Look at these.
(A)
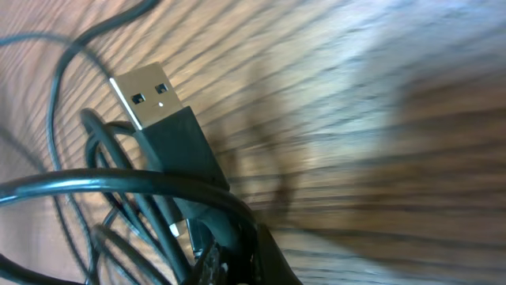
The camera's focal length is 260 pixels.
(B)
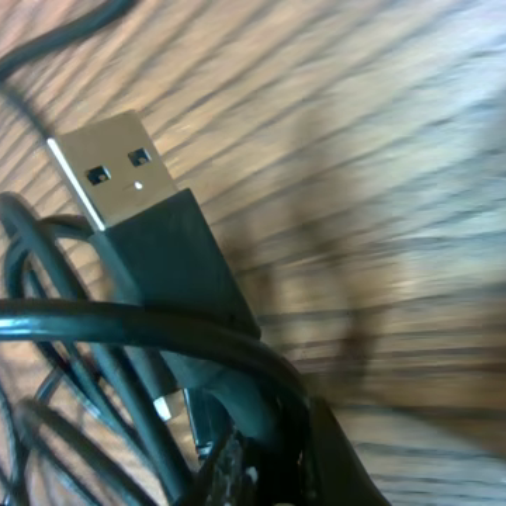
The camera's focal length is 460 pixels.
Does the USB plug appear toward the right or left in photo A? Left
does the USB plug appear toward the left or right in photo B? Left
